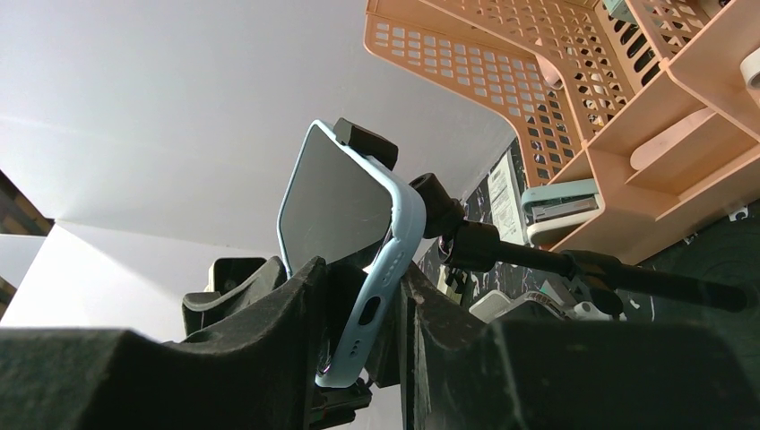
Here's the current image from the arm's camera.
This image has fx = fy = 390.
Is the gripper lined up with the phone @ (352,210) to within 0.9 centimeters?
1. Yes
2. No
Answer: 2
